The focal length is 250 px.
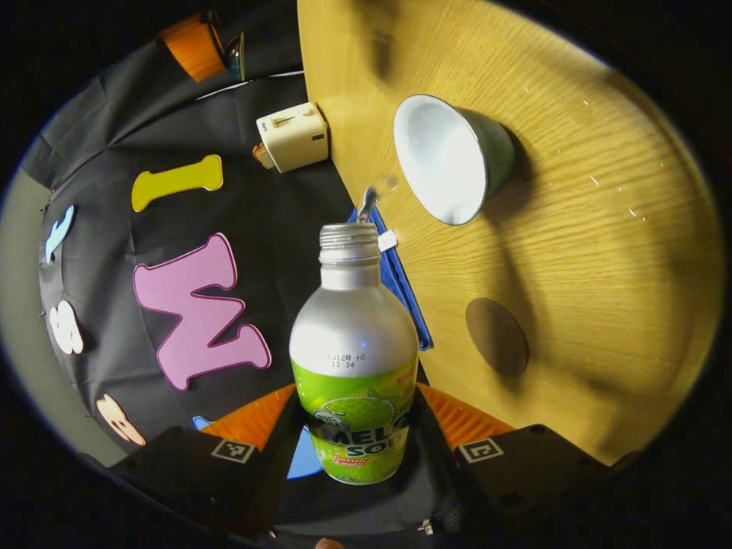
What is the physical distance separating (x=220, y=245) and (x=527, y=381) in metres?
0.574

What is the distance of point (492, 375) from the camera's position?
22.1cm

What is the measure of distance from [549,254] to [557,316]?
0.148 feet

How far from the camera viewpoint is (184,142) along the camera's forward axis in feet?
1.534

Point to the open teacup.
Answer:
(453,156)

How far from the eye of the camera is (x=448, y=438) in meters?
0.077

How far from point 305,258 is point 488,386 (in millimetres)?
423

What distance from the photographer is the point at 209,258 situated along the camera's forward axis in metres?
0.447

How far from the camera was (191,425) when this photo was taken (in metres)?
0.362

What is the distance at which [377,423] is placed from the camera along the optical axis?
0.096 metres

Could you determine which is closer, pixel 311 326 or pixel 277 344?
pixel 311 326

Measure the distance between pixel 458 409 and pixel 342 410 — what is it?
0.191ft

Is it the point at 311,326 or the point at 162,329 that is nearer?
the point at 311,326

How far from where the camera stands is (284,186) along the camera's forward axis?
20.35 inches

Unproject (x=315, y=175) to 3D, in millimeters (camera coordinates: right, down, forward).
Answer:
(-121, -272, 538)

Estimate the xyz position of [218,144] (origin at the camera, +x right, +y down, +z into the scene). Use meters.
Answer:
(-0.407, -0.418, 0.499)

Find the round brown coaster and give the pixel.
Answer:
[496,336]

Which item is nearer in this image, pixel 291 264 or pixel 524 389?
pixel 524 389

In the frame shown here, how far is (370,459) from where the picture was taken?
10.2 cm
